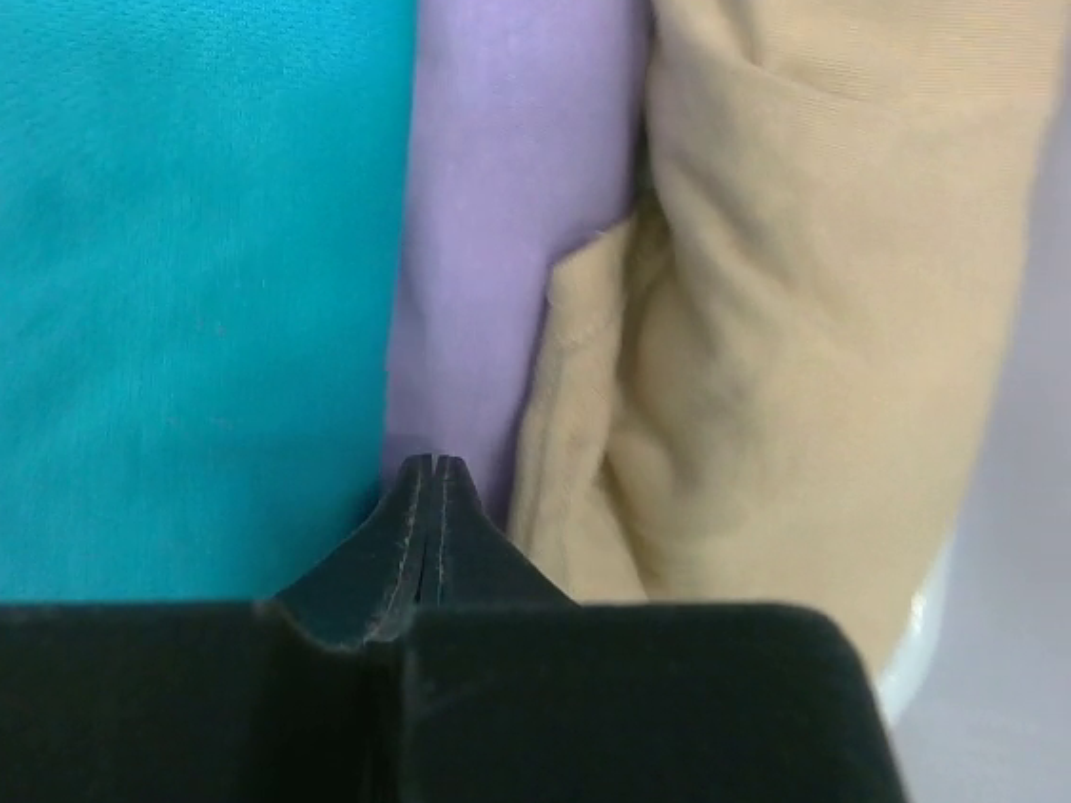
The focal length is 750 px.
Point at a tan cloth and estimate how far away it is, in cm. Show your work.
Location: (756, 419)
Edges: (639, 212), (1013, 303)
Apparent size = √((1013 - 639)² + (303 - 212)²) = 385 px
Physical size ≈ 8.3 cm
Depth = focal length · physical size / apparent size = 750 · 8.3 / 385 = 16.2 cm
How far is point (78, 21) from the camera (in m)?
0.104
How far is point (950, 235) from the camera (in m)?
0.152
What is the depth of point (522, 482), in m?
0.149
